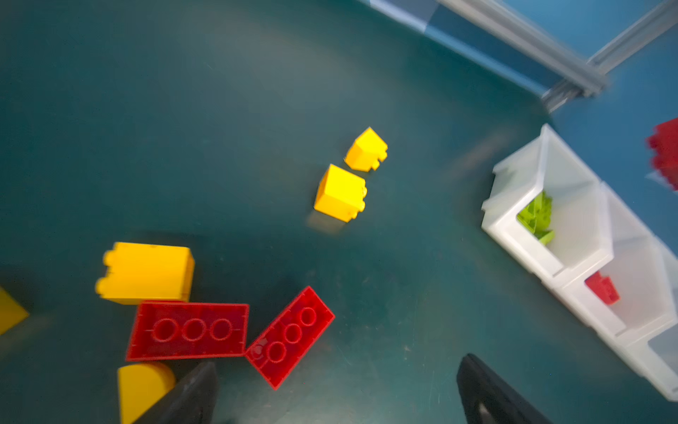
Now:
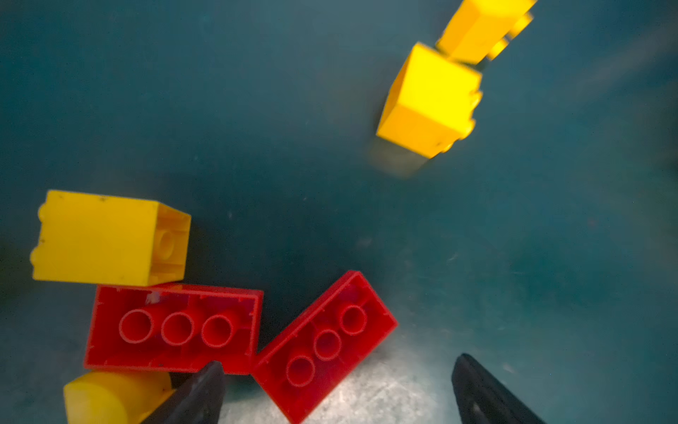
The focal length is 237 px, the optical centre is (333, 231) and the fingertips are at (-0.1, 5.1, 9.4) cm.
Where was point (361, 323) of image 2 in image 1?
[313, 318]
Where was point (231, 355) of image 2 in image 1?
[230, 345]
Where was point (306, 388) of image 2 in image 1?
[280, 363]
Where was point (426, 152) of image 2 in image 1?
[343, 218]
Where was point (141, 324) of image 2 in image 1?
[167, 328]
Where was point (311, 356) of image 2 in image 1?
[283, 342]
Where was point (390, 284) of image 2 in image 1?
[329, 298]
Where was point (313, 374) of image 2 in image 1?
[285, 353]
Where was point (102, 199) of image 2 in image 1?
[153, 246]
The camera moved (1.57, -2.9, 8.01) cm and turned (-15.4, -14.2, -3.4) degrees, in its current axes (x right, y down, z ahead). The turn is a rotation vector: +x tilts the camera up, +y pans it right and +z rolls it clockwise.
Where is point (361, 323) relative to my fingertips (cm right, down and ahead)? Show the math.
Match in image 1: (313, 318)
Lens distortion: small
With the camera's turn undone = (313, 318) rotated by (15.4, 14.2, 3.4) degrees = (369, 251)
Disparity in y = 251 - 323 = -72 px
Pixels from centre = 251 - 231 = 20 px
Depth = (focal length · move down - pixels from centre · move ahead) / disparity = (237 · (-2.9) - 20 · 8.01) / (-72) = (-687.3 - 160.2) / (-72) = -847.5 / (-72) = 11.8 cm
Right of the camera ≈ 1.4 cm
Down from the camera ≈ 4.2 cm
From the fingertips = (right, down, depth) - fingertips = (1.4, 4.2, 11.8) - (-0.1, 5.1, 9.4) = (1.5, -0.9, 2.4) cm
Would the fingertips close on that exact spot? no
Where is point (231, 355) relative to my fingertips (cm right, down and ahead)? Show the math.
Match in image 1: (230, 345)
Lens distortion: small
With the camera's turn undone = (230, 345) rotated by (15.4, 14.2, 3.4) degrees = (296, 265)
Disparity in y = 265 - 355 = -90 px
Pixels from centre = 265 - 231 = 34 px
Depth = (focal length · move down - pixels from centre · move ahead) / disparity = (237 · (-2.9) - 34 · 8.01) / (-90) = (-687.3 - 272.34) / (-90) = -959.64 / (-90) = 10.7 cm
Right of the camera ≈ -4.6 cm
Down from the camera ≈ 5.2 cm
From the fingertips = (right, down, depth) - fingertips = (-4.6, 5.2, 10.7) - (-0.1, 5.1, 9.4) = (-4.5, 0.1, 1.3) cm
Would the fingertips close on that exact spot? maybe
